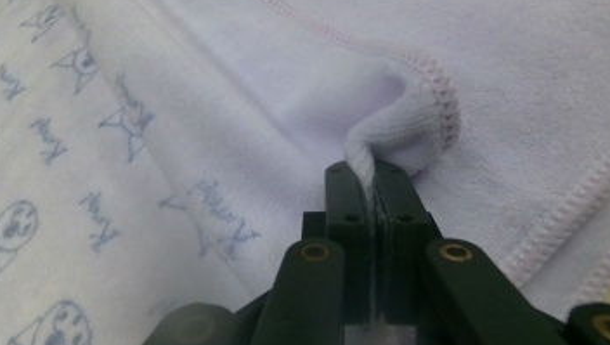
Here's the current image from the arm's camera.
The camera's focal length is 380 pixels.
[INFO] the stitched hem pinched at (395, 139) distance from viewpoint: 10 centimeters
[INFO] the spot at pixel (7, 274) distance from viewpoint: 15 centimeters
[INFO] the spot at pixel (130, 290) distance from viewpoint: 13 centimeters
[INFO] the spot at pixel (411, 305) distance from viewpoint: 8 centimeters
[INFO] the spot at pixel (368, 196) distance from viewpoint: 9 centimeters
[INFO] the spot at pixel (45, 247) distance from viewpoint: 16 centimeters
